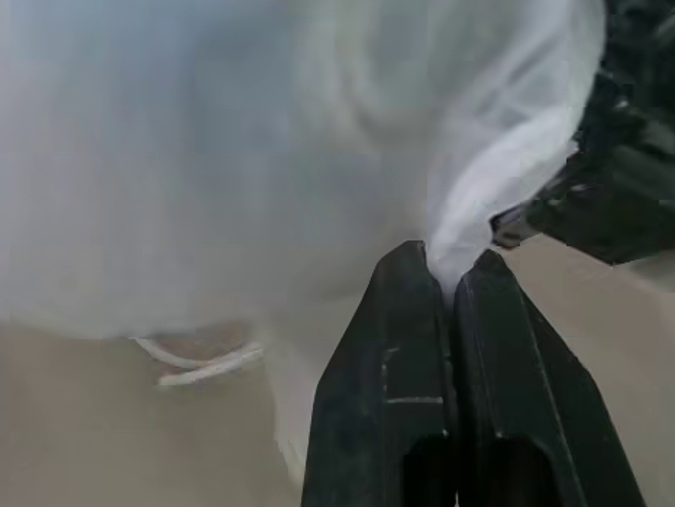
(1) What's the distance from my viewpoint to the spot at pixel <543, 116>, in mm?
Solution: 73 mm
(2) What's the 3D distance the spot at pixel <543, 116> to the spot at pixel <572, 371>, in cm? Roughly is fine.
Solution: 3 cm
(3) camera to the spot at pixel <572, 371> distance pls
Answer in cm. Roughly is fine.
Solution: 6 cm
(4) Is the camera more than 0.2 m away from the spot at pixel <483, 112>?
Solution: Nope
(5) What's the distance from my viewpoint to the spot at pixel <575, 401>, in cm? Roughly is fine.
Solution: 6 cm
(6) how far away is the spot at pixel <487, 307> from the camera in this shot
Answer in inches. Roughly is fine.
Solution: 3 in
